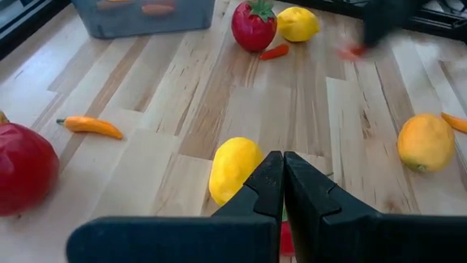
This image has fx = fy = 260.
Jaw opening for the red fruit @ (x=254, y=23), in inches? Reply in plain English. The real width of the red fruit @ (x=254, y=23) is roughly 2.5 in.
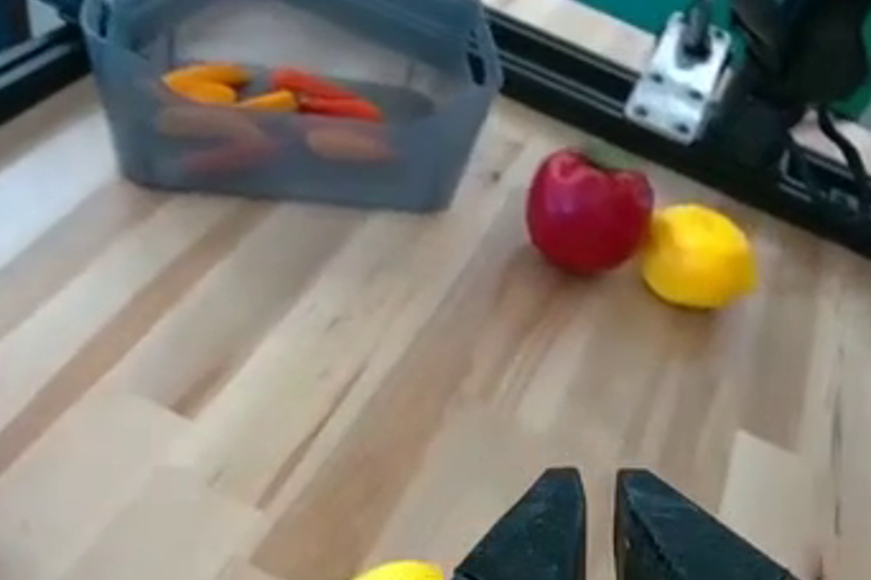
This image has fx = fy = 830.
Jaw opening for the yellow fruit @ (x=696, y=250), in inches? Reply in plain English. The real width of the yellow fruit @ (x=696, y=250) is roughly 2.3 in.
